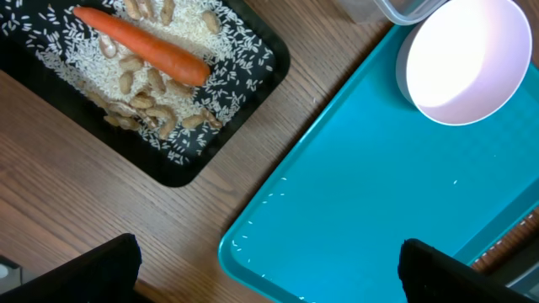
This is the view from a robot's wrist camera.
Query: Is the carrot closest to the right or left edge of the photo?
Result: left
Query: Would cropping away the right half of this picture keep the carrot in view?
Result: yes
